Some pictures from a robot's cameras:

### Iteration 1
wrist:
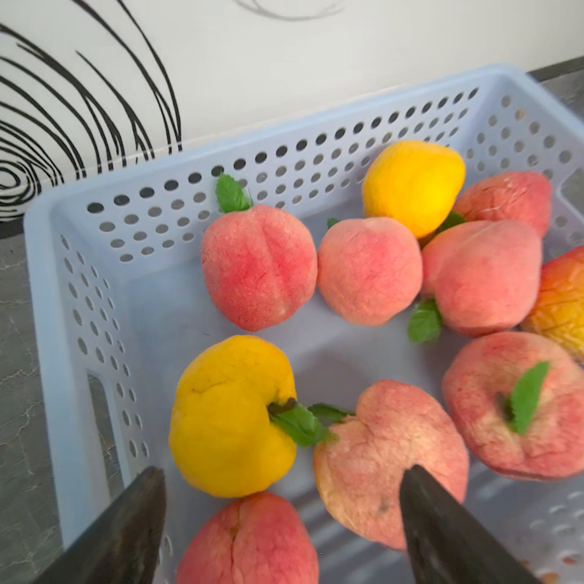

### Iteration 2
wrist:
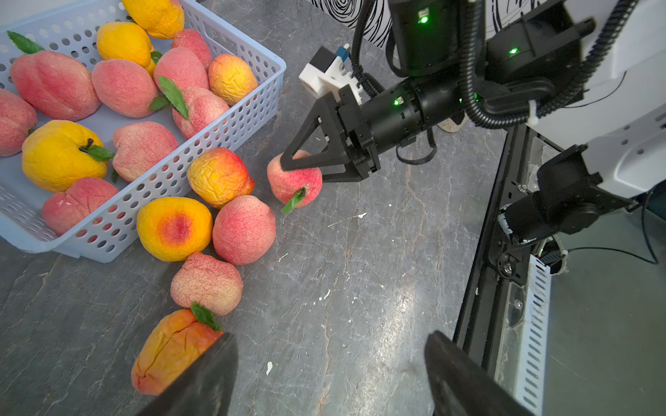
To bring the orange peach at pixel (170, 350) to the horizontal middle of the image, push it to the right.
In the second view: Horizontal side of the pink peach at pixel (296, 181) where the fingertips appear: right
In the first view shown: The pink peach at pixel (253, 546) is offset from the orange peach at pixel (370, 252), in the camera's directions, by 2 in to the left, 5 in down and 2 in back.
